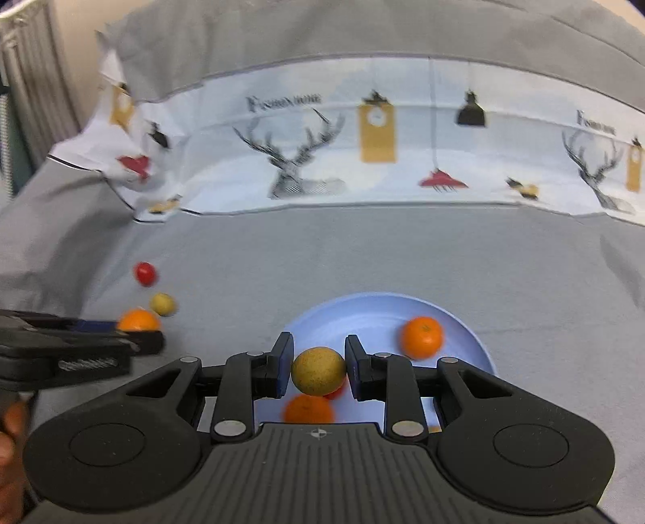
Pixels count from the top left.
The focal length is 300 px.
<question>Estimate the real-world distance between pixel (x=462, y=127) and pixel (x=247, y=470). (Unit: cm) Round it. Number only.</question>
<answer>56</answer>
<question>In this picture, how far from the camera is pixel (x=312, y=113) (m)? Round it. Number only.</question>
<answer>0.48</answer>
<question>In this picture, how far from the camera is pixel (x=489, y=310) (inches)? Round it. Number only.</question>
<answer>11</answer>
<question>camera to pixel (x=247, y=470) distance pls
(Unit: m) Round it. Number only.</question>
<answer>0.04</answer>
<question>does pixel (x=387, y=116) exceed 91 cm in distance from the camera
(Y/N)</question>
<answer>N</answer>
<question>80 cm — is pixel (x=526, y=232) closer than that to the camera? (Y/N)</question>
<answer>Y</answer>
